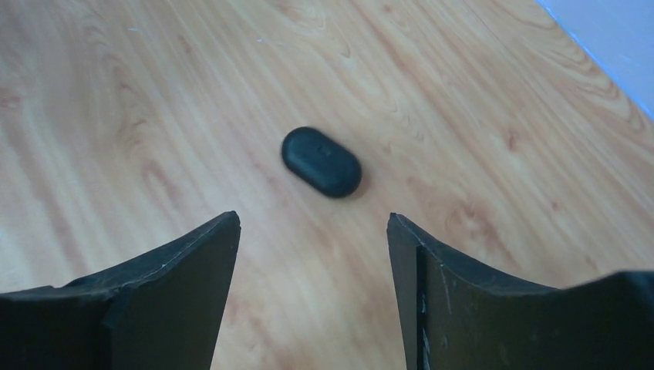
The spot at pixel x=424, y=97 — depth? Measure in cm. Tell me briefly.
The camera is separated from the spot at pixel x=424, y=97 by 26.6 centimeters.

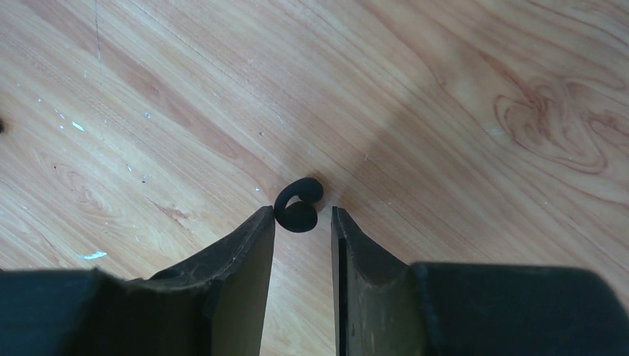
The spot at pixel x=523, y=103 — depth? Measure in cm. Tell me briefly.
The camera is separated from the spot at pixel x=523, y=103 by 11.3 centimeters.

